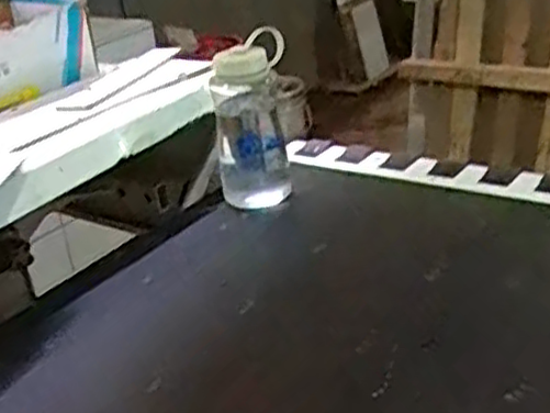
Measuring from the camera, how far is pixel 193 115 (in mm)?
1000

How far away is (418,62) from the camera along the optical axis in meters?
2.77

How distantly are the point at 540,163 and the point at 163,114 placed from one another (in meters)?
1.87

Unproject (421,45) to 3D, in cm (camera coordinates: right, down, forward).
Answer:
(51.6, -56.9, 278.5)

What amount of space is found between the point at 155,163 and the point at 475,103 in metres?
1.71

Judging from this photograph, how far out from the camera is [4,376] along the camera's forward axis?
0.72 m

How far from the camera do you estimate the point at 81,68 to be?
114.1 centimetres

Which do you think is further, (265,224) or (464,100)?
(464,100)

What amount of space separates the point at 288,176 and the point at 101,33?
178.5 centimetres

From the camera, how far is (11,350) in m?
0.75

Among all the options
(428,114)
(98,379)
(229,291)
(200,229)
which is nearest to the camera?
(98,379)

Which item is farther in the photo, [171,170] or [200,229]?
[171,170]

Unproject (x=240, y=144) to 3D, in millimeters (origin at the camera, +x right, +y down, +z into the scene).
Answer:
(-43, -79, 992)

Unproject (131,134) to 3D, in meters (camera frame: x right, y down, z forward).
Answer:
(-0.177, -0.089, 0.953)

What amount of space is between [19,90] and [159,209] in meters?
0.29

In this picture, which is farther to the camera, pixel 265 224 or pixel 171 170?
pixel 171 170

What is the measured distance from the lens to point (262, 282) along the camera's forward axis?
81.9 cm

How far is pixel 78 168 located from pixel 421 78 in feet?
6.65

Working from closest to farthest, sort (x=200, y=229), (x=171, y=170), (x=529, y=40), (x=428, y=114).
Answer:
(x=200, y=229) < (x=171, y=170) < (x=529, y=40) < (x=428, y=114)

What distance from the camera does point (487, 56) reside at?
2.65 metres

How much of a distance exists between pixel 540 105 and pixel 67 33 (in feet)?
6.49

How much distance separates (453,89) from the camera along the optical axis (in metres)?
2.73

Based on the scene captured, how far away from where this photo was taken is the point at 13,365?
2.415ft
